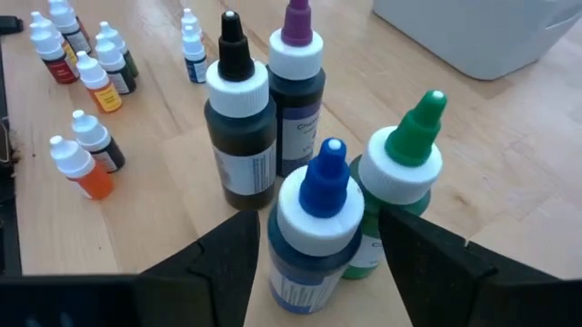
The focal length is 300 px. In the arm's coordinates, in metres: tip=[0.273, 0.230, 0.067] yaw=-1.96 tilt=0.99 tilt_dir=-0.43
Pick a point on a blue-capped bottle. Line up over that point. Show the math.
Blue-capped bottle: pixel (313, 231)
Going straight down, the gripper lands at: (320, 214)
Gap right in the image ≈ -0.005 m
Gap up in the image ≈ -0.014 m
Image right, in the arm's axes = (cos(yaw), sin(yaw)) = (cos(-1.96), sin(-1.96)) = (-0.379, -0.925)
Image up, in the arm's axes = (-sin(yaw), cos(yaw)) = (0.925, -0.379)
Move = gap right · image right + gap up · image up = -0.005 · (-0.379, -0.925) + (-0.014) · (0.925, -0.379) = (-0.011, 0.010) m
Target = tip + move = (0.273, 0.230) + (-0.011, 0.010) = (0.262, 0.240) m
Length of the move = √((-0.011)² + 0.010²) = 0.015 m
Lined up already (within 0.02 m)? 0.015 < 0.02, so yes
